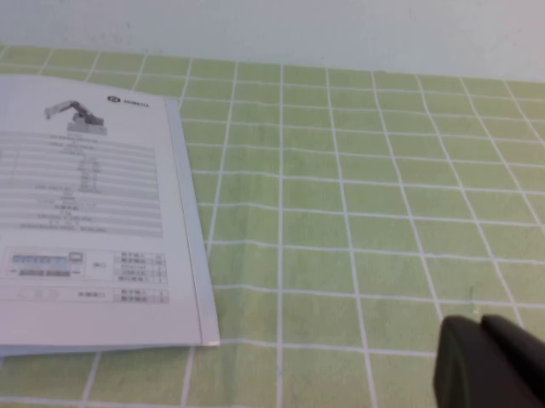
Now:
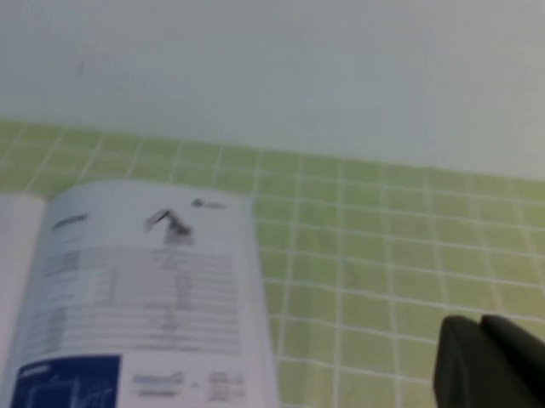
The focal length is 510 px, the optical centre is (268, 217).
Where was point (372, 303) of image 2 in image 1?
[319, 186]
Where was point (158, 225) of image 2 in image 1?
[61, 115]
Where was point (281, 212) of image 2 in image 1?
[213, 111]
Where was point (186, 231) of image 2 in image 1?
[97, 122]
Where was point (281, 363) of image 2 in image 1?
[212, 247]
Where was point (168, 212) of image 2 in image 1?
[74, 104]
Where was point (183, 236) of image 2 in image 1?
[92, 126]
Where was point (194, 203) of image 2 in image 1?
[108, 99]
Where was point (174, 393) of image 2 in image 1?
[69, 272]
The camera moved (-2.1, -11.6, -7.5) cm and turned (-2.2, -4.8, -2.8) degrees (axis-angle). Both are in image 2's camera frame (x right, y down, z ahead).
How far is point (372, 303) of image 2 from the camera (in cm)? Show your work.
In image 1: (319, 186)
Lens distortion: small
Without the rotation = (319, 186) rotated by (2.2, 4.8, 2.8) degrees = (365, 169)
Shift in y = 169 - 303 = -134 px
Pixels from centre = 169 - 217 = -48 px
Depth = (focal length * move down - pixels from centre * move ahead) / shift = (510 * (-11.6) - (-48) * (-7.5)) / (-134) = (-5916 - 360) / (-134) = -6276 / (-134) = 46.8 cm
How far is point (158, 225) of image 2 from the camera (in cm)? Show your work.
In image 1: (61, 115)
Lens distortion: small
Without the rotation = (61, 115) rotated by (2.2, 4.8, 2.8) degrees = (113, 89)
Shift in y = 89 - 225 = -136 px
Pixels from centre = 89 - 217 = -128 px
Depth = (focal length * move down - pixels from centre * move ahead) / shift = (510 * (-11.6) - (-128) * (-7.5)) / (-136) = (-5916 - 960) / (-136) = -6876 / (-136) = 50.6 cm
